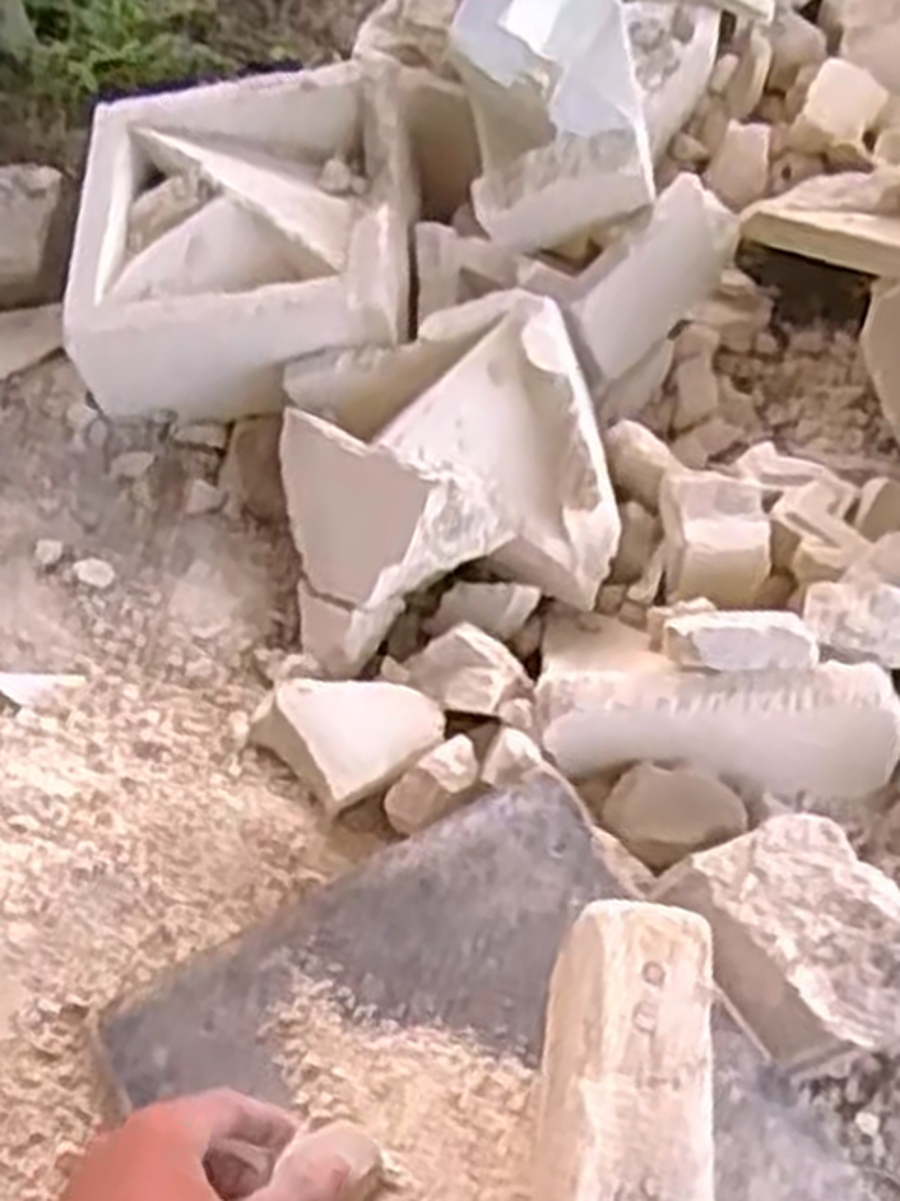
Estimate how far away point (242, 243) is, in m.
0.869
